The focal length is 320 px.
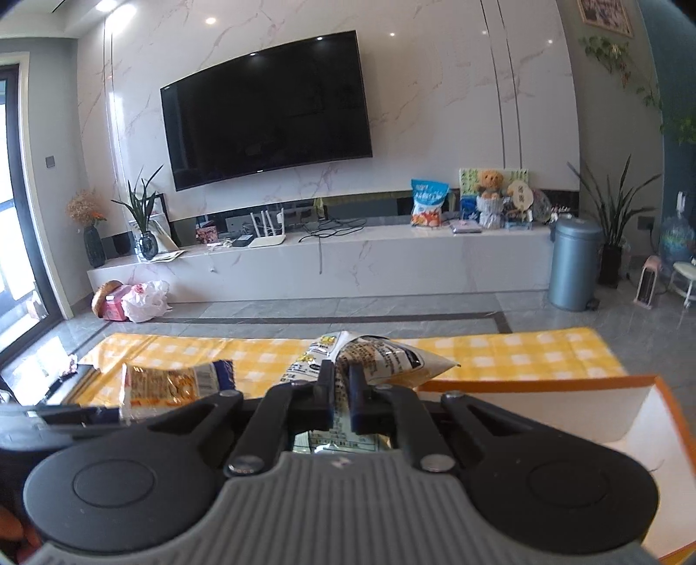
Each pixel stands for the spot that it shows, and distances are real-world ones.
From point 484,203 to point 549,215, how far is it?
15.35 inches

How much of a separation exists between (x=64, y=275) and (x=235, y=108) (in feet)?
6.283

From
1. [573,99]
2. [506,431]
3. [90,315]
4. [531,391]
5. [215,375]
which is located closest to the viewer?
[506,431]

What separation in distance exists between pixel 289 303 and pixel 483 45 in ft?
5.676

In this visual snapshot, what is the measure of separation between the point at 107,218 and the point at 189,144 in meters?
1.121

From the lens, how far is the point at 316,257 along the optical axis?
160.5 centimetres

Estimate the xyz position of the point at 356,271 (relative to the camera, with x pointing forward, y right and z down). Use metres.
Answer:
(1.602, 0.061, -0.106)

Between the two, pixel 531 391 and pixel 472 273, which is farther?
pixel 472 273

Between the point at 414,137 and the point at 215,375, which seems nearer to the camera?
the point at 215,375

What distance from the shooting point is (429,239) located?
4.822 ft

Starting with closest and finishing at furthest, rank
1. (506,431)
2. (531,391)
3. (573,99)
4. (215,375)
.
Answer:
(506,431) → (215,375) → (531,391) → (573,99)

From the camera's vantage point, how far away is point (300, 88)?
1.386m

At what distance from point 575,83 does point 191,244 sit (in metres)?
2.584

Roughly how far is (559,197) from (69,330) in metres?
3.319

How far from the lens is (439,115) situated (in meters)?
1.426

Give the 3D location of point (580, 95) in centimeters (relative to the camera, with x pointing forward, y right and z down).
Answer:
(118.9, 130.7, -109.6)

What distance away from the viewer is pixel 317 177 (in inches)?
66.31

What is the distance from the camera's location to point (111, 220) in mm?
2061

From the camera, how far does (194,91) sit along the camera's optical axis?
145.3 centimetres

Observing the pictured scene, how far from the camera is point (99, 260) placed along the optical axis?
6.677 feet

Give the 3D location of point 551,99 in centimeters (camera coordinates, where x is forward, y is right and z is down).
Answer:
(123.9, 110.1, -103.0)

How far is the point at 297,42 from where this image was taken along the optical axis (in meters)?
1.270

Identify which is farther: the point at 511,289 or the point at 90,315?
the point at 90,315
